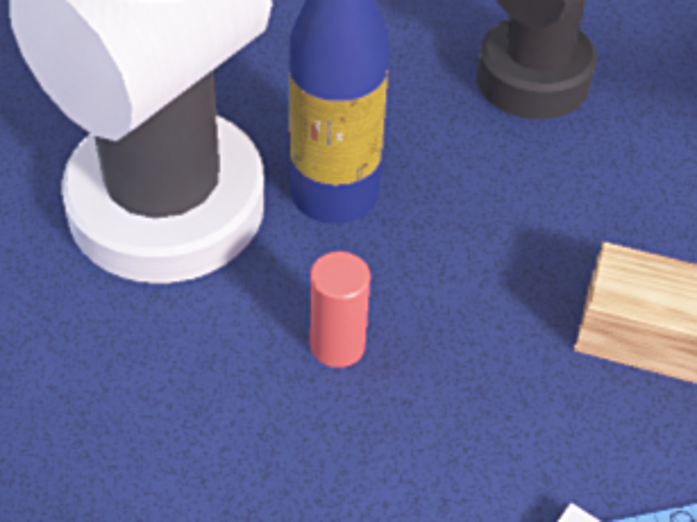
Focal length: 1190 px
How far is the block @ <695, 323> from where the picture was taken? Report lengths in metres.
It's 0.707 m away.

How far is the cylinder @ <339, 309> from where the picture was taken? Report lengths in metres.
It's 0.685 m away.

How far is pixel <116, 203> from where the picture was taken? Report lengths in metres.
It's 0.759 m away.

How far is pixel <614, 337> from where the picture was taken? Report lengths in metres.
It's 0.726 m away.

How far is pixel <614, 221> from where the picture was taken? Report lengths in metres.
It's 0.812 m away.

